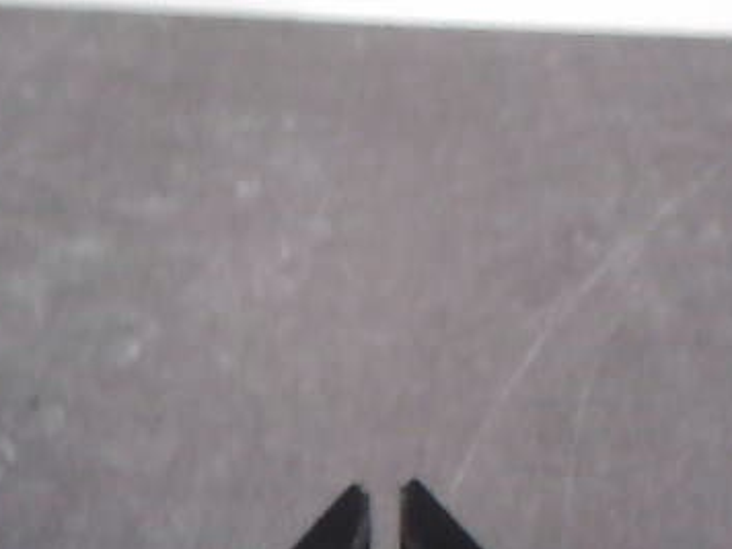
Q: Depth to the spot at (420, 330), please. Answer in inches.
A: 14.7 inches.
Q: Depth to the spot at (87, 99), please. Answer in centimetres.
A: Maybe 56.2 centimetres.
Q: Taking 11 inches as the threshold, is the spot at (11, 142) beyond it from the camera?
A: Yes
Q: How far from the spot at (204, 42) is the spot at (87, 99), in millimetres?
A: Around 125 millimetres, point to point.
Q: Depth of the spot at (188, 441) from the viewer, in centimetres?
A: About 31.3 centimetres.
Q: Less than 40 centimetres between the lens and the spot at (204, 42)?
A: No
